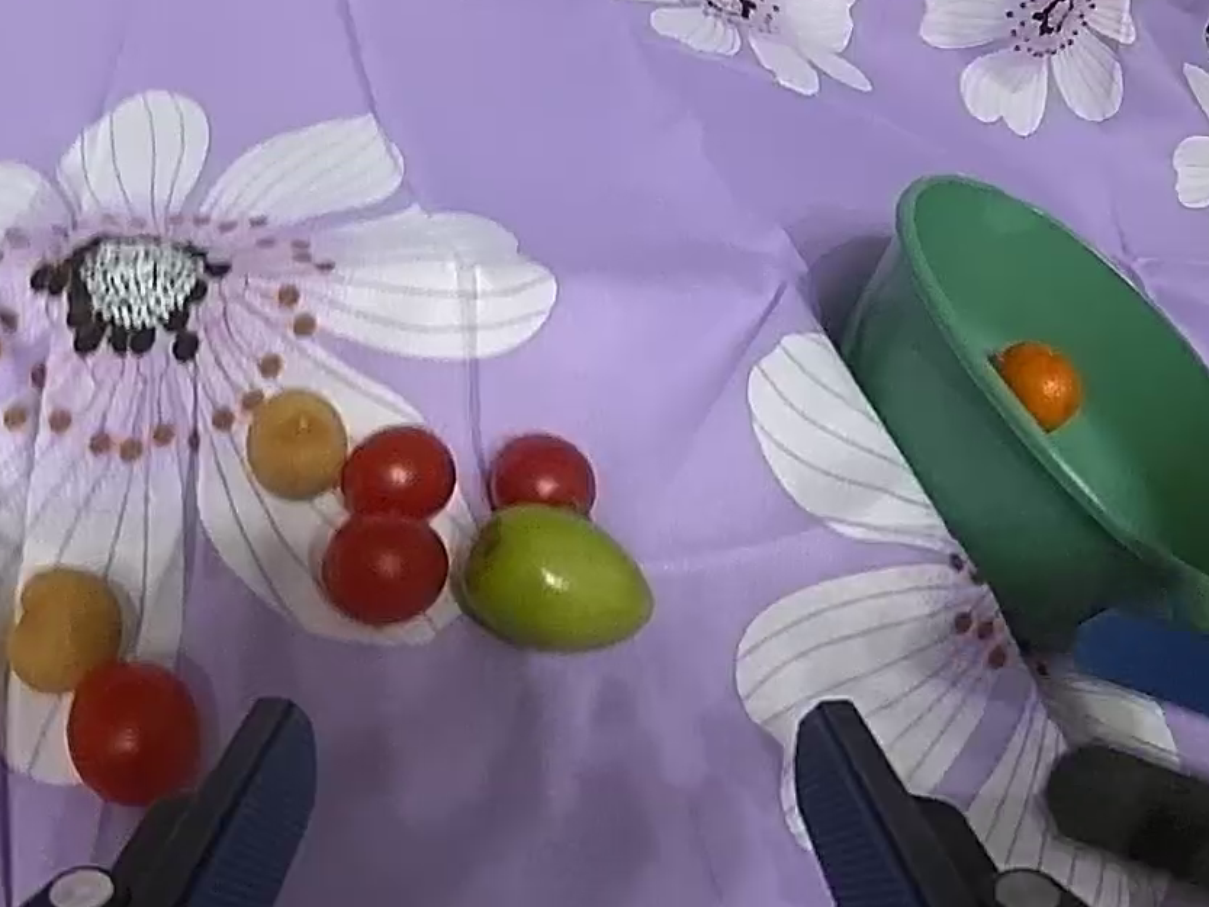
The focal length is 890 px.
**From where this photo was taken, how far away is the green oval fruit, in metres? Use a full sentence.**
The z-distance from the camera to the green oval fruit is 0.203 m.

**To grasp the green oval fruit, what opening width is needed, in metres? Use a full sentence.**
Edge to edge, the green oval fruit spans 0.044 m.

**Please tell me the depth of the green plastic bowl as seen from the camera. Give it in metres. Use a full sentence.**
The scene depth at the green plastic bowl is 0.353 m.

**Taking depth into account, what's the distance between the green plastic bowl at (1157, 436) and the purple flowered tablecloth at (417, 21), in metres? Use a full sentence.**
Measured in 3D, the distance from the green plastic bowl to the purple flowered tablecloth is 0.409 m.

